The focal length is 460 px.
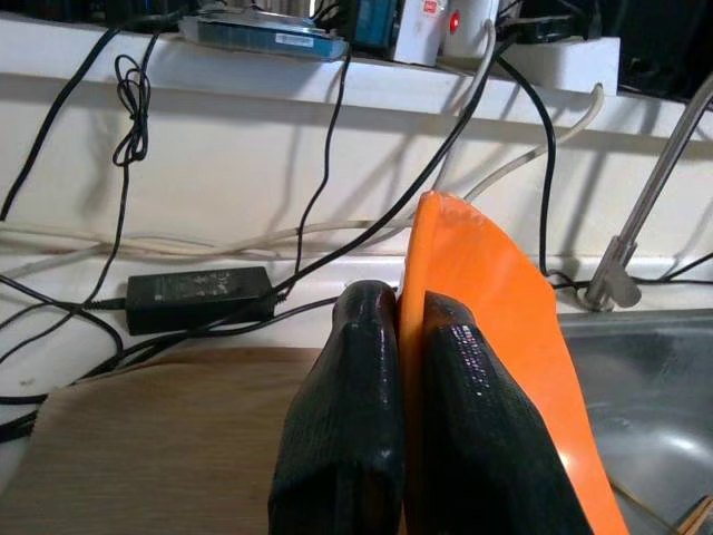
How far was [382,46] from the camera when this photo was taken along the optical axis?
0.451m

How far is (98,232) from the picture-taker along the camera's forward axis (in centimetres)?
42.5

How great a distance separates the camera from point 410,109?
1.378 feet

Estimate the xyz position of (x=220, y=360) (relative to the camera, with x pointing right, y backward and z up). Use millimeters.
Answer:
(-120, -390, -78)

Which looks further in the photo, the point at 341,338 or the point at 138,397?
the point at 138,397

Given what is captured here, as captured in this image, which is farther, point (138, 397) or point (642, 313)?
point (642, 313)

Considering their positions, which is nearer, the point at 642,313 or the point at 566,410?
the point at 566,410

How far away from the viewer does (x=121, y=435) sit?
31.6cm

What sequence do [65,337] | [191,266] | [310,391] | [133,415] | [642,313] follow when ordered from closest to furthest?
1. [310,391]
2. [133,415]
3. [65,337]
4. [191,266]
5. [642,313]

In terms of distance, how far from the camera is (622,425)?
0.617 m

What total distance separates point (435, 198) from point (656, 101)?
50.2 centimetres

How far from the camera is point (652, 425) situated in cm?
62.6

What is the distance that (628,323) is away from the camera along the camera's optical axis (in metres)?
0.539

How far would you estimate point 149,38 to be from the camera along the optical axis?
0.346 metres

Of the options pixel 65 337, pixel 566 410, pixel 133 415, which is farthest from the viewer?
pixel 65 337

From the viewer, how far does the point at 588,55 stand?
40.9cm

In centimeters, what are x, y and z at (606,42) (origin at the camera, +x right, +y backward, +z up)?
(22.4, -40.8, 20.6)

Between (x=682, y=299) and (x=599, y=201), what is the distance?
0.628 ft

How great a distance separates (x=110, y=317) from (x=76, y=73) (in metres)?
0.207

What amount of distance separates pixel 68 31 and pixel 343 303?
371 mm

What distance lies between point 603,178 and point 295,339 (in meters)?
0.411

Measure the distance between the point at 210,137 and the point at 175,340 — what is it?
18.6 centimetres

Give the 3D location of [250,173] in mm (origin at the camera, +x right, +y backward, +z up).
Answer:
(-106, -438, 93)
